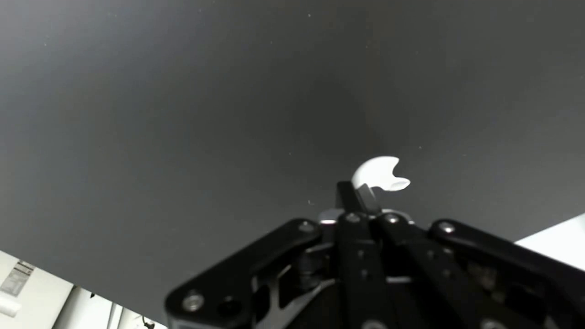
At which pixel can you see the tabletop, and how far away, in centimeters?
[206,114], 26.2 centimeters

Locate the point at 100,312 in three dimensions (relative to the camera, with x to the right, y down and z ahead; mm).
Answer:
(-831, 629, 1441)

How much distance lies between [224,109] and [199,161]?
0.187 feet

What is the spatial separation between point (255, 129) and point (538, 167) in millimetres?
266

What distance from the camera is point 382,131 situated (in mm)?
281

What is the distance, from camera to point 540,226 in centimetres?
36.8

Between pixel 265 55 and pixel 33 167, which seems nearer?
pixel 265 55

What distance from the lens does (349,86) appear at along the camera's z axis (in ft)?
0.834

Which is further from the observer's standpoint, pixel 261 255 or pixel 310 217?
pixel 310 217

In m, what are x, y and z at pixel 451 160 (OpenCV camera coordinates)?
(0.143, -0.005, 0.305)

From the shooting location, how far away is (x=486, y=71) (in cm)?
25.3

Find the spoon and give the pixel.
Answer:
[380, 171]

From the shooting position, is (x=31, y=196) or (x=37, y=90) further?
(x=31, y=196)

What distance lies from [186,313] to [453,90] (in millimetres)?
252

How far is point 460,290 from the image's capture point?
0.267 feet

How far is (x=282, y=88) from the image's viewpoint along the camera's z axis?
0.252 meters

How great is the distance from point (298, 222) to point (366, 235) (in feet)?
0.081

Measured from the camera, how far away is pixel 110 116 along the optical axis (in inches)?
10.17

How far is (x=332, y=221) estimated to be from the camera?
136 millimetres
